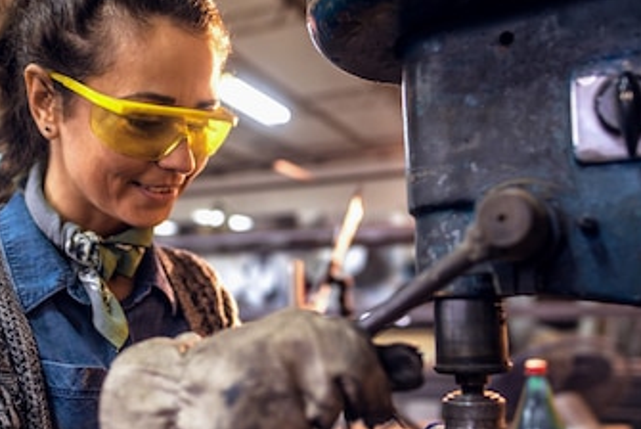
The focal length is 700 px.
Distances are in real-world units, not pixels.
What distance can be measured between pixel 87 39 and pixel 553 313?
3199mm

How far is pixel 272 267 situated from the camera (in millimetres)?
6724

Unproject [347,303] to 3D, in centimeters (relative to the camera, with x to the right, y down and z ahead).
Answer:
(9, 30, 231)

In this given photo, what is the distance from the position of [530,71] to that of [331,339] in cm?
34

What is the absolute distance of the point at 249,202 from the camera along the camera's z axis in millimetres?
13442

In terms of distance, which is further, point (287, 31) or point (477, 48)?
point (287, 31)

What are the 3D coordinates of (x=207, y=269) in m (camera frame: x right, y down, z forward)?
(-0.24, 0.12, 1.47)

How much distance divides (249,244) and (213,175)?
997 centimetres

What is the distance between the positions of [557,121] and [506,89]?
0.06m

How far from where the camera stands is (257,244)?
304cm

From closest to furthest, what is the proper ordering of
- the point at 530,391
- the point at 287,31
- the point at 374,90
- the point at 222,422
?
the point at 222,422, the point at 530,391, the point at 287,31, the point at 374,90

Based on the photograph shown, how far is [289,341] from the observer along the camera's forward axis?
2.11 feet

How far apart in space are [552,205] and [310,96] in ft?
28.6

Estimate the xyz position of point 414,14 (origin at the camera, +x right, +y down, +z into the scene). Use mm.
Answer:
(99, -212, 770)

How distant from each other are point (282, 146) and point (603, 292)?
35.9ft

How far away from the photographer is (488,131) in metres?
0.73

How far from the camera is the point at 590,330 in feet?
22.4

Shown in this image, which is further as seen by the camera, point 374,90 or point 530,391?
point 374,90

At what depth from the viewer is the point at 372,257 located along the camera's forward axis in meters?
8.39

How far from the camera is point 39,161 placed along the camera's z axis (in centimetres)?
128

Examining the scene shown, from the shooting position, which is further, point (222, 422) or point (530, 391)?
point (530, 391)

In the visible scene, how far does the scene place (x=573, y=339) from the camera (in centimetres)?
298

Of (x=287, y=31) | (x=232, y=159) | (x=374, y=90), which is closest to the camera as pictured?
(x=287, y=31)
